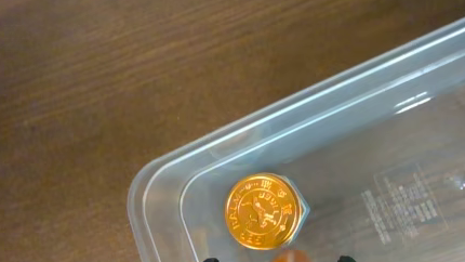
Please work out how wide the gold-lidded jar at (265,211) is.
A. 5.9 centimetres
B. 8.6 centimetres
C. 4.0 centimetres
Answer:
C
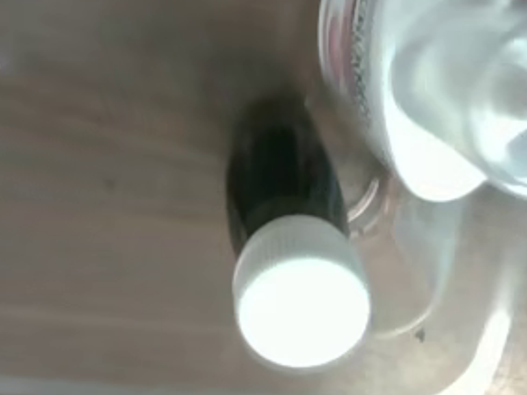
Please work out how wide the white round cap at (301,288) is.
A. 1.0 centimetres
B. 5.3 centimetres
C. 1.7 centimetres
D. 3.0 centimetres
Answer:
D
